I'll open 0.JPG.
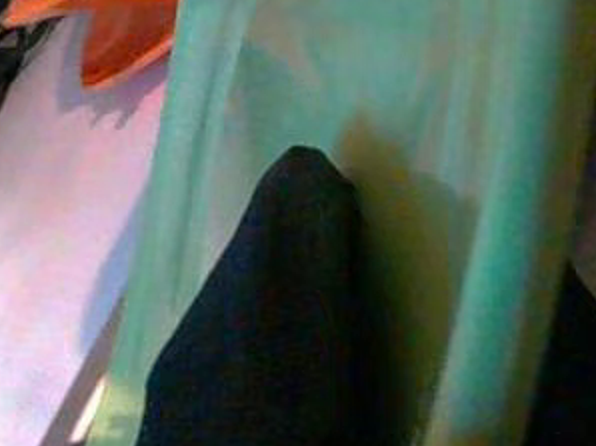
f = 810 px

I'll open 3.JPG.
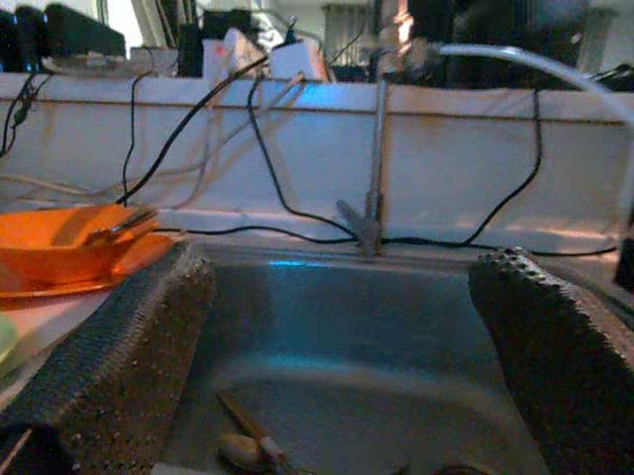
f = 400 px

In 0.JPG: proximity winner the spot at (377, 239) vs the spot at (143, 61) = the spot at (377, 239)
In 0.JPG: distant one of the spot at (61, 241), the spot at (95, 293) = the spot at (61, 241)
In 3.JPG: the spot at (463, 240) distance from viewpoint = 617 mm
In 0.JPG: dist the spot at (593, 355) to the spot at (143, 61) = 331 mm
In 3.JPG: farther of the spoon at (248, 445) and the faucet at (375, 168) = the faucet
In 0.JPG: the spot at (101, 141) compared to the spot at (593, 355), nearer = the spot at (593, 355)
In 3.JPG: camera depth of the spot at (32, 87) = 605 mm
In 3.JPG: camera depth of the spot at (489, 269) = 92 mm
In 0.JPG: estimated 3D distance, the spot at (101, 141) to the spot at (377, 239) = 336 mm
